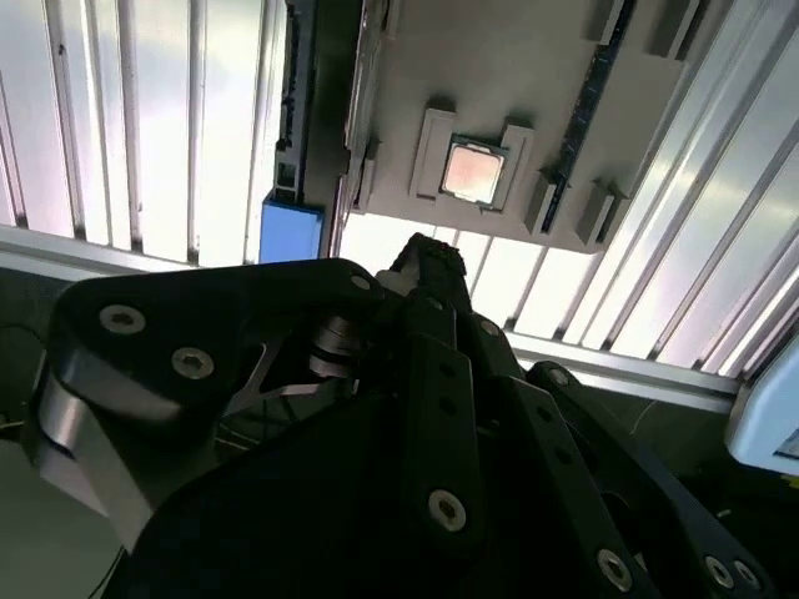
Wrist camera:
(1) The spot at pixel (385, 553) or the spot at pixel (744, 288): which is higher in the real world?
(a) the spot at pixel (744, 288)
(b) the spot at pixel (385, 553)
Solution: (b)
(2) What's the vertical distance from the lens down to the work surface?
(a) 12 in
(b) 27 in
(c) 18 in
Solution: (a)
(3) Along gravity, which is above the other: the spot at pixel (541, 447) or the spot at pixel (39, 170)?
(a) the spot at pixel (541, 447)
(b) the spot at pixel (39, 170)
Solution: (a)
